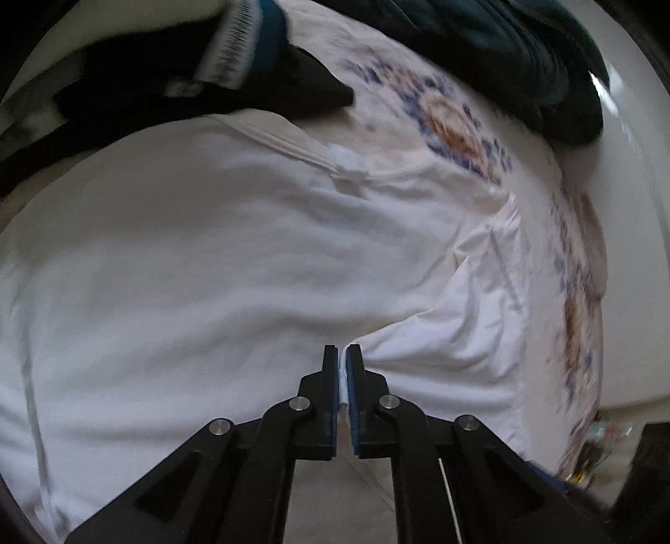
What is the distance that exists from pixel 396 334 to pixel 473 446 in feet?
0.285

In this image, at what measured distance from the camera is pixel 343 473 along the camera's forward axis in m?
0.122

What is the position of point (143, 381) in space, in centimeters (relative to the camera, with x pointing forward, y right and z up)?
(8.9, -9.3, -4.7)

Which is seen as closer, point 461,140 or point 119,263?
point 119,263

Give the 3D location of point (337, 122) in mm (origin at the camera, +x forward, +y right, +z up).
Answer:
(164, 1, 122)

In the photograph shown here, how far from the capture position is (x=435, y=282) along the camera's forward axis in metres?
0.160

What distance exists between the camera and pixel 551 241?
301 mm

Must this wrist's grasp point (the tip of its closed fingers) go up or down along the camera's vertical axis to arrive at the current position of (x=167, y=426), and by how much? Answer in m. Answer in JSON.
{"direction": "down", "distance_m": 0.034}

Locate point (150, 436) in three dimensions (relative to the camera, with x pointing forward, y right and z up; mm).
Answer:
(83, -91, -75)

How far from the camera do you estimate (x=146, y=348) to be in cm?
9.2

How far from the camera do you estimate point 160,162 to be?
100 mm

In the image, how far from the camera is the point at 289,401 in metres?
0.071

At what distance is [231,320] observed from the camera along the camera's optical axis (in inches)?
4.31

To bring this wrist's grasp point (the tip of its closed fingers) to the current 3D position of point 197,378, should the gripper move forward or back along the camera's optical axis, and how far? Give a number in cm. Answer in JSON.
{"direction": "back", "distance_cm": 3.0}

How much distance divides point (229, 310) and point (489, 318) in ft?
0.568

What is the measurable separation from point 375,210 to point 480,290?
10.0cm

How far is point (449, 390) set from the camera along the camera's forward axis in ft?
0.469

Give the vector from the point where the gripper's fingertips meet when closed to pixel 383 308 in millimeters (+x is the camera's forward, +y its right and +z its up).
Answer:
(11, 27, 21)

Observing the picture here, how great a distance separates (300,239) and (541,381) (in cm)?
34.9

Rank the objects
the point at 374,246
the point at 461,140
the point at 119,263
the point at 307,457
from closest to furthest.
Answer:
1. the point at 307,457
2. the point at 119,263
3. the point at 374,246
4. the point at 461,140

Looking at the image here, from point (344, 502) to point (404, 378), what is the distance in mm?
95

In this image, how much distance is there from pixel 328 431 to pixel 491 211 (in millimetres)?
229

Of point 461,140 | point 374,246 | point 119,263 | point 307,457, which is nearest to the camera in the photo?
point 307,457

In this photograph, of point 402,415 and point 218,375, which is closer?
point 402,415

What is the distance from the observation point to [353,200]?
0.145 meters

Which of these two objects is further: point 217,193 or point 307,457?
point 217,193

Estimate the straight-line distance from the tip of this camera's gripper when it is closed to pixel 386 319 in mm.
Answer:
34
